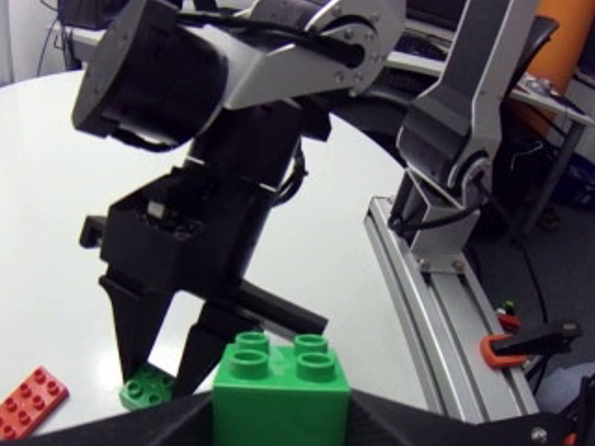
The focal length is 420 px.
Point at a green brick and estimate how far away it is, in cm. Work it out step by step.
Location: (281, 389)
Endpoints: (212, 393), (348, 398)
Apparent span = √((348 - 212)² + (398 - 393)²) = 136 px
Physical span ≈ 3.1 cm
Depth = focal length · physical span / apparent span = 420 · 3.1 / 136 = 9.6 cm
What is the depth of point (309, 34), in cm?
16.0
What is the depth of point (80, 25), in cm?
102.5
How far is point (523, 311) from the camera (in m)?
1.406
